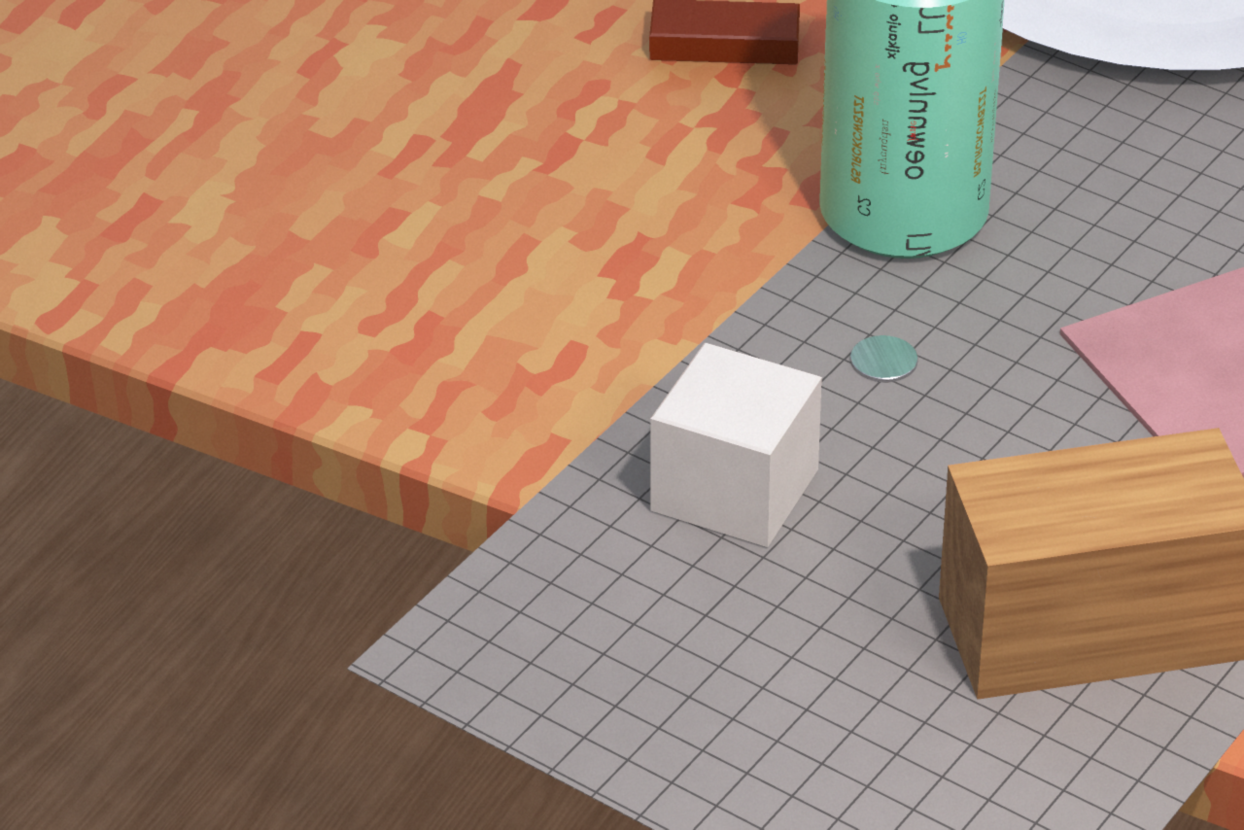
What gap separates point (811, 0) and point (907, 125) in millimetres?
194

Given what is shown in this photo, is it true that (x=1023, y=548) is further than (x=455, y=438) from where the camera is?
No

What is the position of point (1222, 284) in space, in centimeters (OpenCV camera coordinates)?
(22.6, -4.9, 135.2)

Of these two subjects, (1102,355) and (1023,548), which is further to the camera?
(1102,355)

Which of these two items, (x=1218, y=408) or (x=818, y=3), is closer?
(x=1218, y=408)

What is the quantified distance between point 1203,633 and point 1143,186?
26.5 cm

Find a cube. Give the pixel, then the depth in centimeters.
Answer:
(735,444), 122.4 centimeters

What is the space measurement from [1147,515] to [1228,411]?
140 mm

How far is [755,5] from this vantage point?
1476mm

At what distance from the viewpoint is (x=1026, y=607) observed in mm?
1169

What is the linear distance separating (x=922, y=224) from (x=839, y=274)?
3.7cm

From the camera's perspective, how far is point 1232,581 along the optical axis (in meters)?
1.180

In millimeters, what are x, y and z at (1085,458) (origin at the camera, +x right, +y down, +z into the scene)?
(153, 14, 1191)

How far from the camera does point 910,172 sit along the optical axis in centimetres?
133.5

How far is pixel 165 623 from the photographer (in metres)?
2.480

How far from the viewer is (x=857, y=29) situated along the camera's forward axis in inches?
51.35

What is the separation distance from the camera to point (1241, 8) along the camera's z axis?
1487 millimetres

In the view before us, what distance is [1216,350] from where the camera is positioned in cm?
132.3
